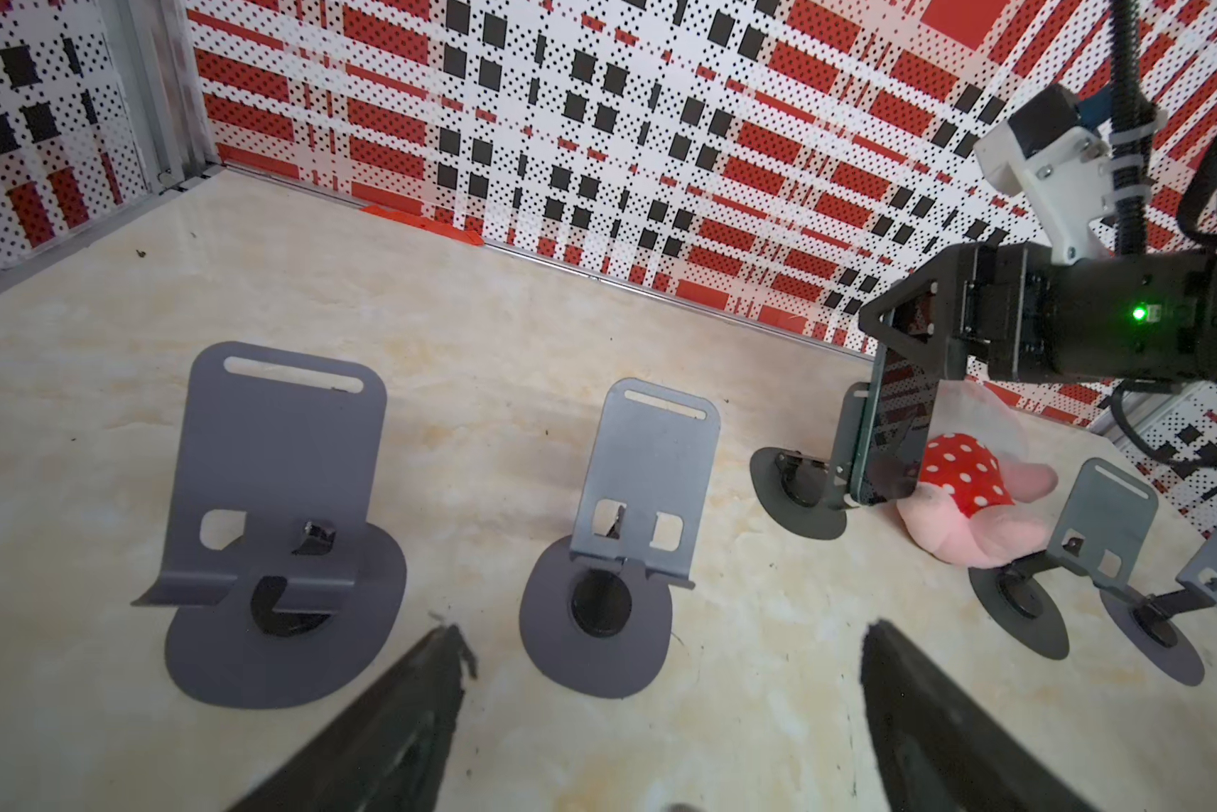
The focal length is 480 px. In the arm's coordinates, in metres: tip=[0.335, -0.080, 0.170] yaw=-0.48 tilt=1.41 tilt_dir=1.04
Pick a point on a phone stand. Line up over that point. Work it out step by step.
Phone stand: at (801, 494)
Going straight down, the gripper lands: below the picture
Offset right in the picture ≈ 0.171 m
Offset up in the picture ≈ 0.207 m
Picture right, in the arm's axes = (cos(yaw), sin(yaw)) = (cos(-0.48), sin(-0.48)) = (0.887, -0.462)
Picture up, in the arm's axes = (-sin(yaw), cos(yaw)) = (0.462, 0.887)
Move = offset right × picture right + offset up × picture up = 0.171 × (0.887, -0.462) + 0.207 × (0.462, 0.887) = (0.247, 0.105) m
Goal = tip + move = (0.335, -0.080) + (0.247, 0.105) = (0.582, 0.025) m
Distance to move = √(0.247² + 0.105²) = 0.268 m
Lined up to begin with (within 0.02 m)? 0.268 ≥ 0.02, so no
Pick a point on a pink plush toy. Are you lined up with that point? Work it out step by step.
Pink plush toy: at (960, 509)
Going straight down, the gripper lands: below the picture
Offset right in the picture ≈ 0.277 m
Offset up in the picture ≈ 0.188 m
Picture right, in the arm's axes = (cos(yaw), sin(yaw)) = (cos(-0.48), sin(-0.48)) = (0.887, -0.462)
Picture up, in the arm's axes = (-sin(yaw), cos(yaw)) = (0.462, 0.887)
Move = offset right × picture right + offset up × picture up = 0.277 × (0.887, -0.462) + 0.188 × (0.462, 0.887) = (0.333, 0.039) m
Goal = tip + move = (0.335, -0.080) + (0.333, 0.039) = (0.668, -0.041) m
Distance to move = √(0.333² + 0.039²) = 0.335 m
Lined up (within 0.02 m)? 0.335 ≥ 0.02, so no
